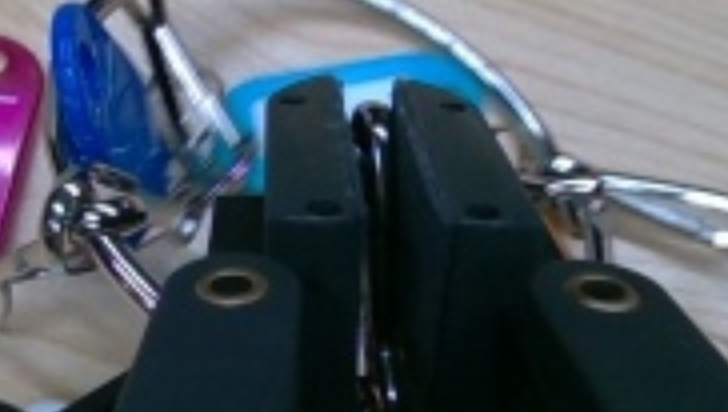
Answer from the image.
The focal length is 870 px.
Less than 20 cm between the lens and the surface at [166, 62]?
Answer:
yes
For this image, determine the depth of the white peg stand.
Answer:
I can't answer that: there isn't a white peg stand in the photo.
Point to a dark blue tag, then give the depth in cm.
Answer:
[98, 102], 11.7 cm
